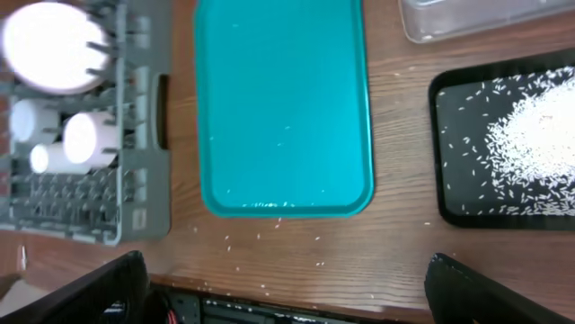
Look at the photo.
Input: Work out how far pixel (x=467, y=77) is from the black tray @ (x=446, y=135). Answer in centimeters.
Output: Around 8 centimeters, point to point.
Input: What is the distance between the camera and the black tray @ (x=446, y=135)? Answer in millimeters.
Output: Its depth is about 377 millimeters.
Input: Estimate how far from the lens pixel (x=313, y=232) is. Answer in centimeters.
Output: Roughly 45 centimeters from the viewpoint.
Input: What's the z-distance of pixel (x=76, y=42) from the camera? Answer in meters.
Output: The depth is 0.57 meters.
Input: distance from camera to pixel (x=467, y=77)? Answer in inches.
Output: Maybe 15 inches.
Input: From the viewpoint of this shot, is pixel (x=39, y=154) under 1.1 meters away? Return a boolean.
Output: true
